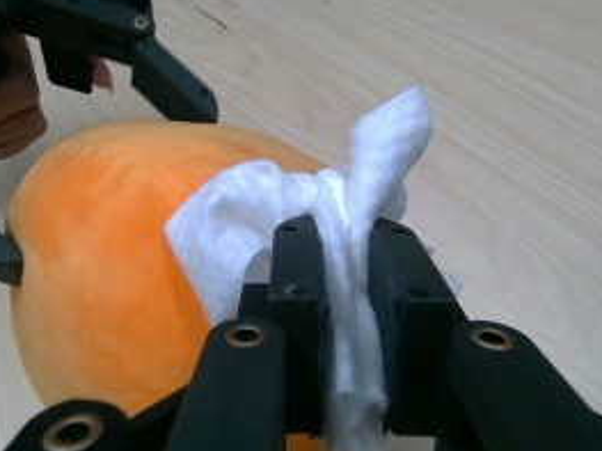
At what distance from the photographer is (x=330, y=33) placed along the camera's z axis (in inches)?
14.56

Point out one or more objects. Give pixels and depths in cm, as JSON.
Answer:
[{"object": "plush", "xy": [101, 278], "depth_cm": 11.7}, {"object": "wipe", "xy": [298, 204], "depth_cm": 10.0}]

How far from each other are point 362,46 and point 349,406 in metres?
0.319

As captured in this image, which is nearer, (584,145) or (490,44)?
(584,145)

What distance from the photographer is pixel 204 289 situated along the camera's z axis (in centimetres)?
9.3

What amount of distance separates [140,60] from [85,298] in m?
0.094

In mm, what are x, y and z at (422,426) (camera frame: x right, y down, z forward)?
(18, 31, 76)

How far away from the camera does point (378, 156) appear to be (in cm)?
10.6

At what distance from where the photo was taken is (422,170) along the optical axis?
269 mm

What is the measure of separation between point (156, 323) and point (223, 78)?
0.274 m

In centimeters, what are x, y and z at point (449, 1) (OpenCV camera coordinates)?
(11.5, -17.3, 38.2)

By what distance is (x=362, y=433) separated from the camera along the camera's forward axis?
0.258 feet

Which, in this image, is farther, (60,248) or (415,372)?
(60,248)

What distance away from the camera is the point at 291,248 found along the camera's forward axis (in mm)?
85

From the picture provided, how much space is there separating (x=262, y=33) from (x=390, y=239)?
329 millimetres

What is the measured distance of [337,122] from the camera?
302mm

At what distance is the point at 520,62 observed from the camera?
321 millimetres

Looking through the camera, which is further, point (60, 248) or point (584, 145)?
point (584, 145)
